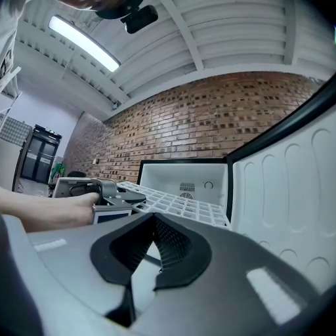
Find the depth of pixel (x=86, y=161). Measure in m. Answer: approximately 1.761 metres
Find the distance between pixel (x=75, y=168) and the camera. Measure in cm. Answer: approximately 205.7 centimetres
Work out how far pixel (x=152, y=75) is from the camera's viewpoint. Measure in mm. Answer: approximately 1324 millimetres
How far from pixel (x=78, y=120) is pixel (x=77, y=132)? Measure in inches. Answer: approximately 60.7 inches
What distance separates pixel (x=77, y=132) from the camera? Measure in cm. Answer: approximately 324.7 centimetres
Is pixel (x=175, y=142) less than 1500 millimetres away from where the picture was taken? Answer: yes
